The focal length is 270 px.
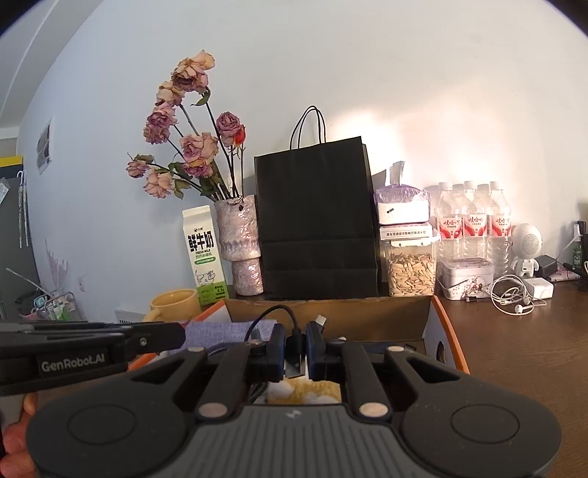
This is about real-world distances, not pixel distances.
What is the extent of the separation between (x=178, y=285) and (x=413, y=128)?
2.859 ft

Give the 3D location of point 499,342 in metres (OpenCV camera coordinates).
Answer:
(0.290, 0.109, 0.294)

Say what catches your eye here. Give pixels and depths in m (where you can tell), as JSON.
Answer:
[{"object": "charging cable", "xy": [295, 351]}, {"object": "brown table", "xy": [522, 353], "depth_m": 0.255}]

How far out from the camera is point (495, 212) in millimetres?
471

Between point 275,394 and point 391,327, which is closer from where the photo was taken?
point 275,394

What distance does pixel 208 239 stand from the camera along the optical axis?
2.009 ft

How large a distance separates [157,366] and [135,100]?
1.147m

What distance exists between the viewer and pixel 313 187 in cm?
54.4

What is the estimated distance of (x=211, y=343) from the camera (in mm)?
314

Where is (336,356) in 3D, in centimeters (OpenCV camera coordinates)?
(1.5, 3.3, 9.5)

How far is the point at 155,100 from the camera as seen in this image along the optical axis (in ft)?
2.496

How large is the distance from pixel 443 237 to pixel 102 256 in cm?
136.1

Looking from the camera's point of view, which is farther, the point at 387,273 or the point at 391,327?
the point at 387,273

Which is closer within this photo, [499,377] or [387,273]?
[499,377]

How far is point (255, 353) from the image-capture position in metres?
0.095

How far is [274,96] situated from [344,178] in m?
0.324

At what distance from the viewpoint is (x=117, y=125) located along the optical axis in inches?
33.63

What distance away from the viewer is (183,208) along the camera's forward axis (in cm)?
81.5
